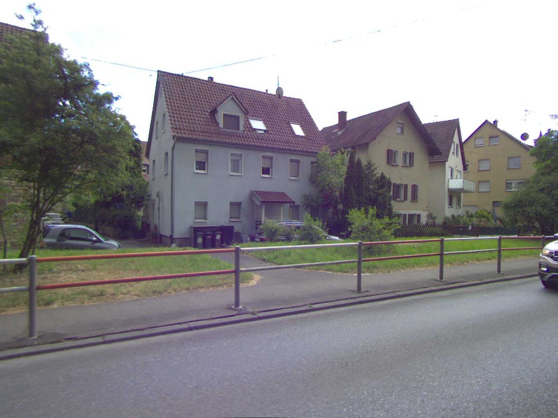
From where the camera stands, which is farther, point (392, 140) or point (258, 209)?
point (392, 140)

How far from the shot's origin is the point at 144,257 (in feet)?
28.1

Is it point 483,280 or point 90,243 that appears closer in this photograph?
point 483,280

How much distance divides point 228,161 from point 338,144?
11113 millimetres

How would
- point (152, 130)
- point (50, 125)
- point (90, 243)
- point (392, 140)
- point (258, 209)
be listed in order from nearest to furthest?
point (50, 125), point (90, 243), point (258, 209), point (152, 130), point (392, 140)

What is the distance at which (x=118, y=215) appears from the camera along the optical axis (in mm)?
23683

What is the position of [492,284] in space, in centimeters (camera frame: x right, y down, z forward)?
(460, 158, 770)

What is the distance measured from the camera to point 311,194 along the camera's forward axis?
2228cm

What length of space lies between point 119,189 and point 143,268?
1774 mm

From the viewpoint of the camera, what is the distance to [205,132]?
19796mm

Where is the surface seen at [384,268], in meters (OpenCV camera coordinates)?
(2.63, 1.43, 8.78)

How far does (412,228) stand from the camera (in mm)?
26491

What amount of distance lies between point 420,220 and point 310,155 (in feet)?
42.3

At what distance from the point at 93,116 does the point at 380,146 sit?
24710 mm

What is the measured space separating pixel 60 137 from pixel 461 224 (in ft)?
102

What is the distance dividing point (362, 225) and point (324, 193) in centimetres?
1172

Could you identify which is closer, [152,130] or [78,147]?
[78,147]

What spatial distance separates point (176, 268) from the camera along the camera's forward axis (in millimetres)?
7139

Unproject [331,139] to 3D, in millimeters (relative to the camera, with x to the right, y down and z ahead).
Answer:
(4602, -5923, 30691)

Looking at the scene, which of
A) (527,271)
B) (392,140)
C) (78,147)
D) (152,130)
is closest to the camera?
(78,147)

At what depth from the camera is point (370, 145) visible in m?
27.0

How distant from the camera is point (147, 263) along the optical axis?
770 cm

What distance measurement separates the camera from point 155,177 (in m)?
22.6
